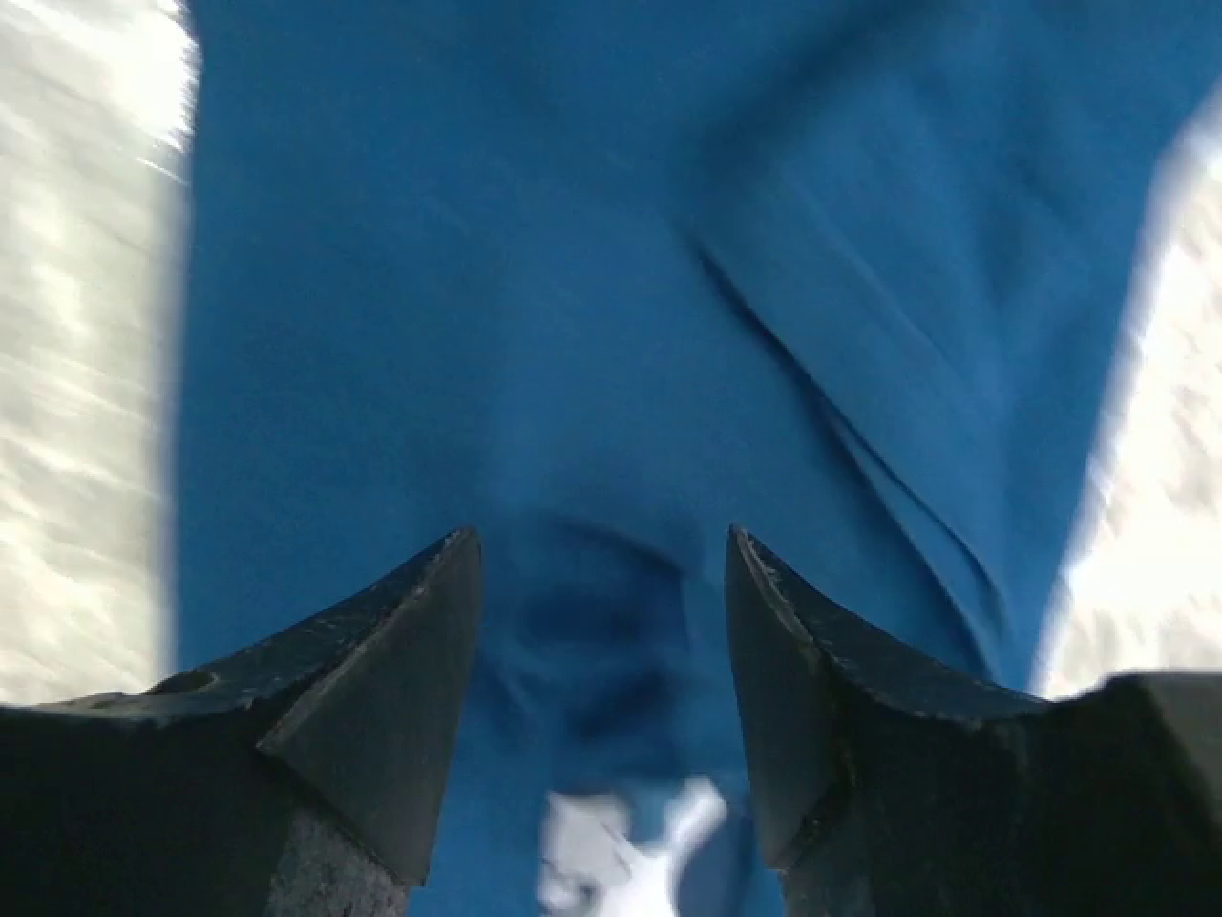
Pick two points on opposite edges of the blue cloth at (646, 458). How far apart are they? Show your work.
True span ≈ 22.7 cm
Opposite edges: (174, 458), (1085, 458)
Span in the image = 1085 − 174 = 911 px
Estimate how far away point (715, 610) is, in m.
0.191
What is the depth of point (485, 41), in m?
0.147
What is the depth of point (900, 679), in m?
0.077
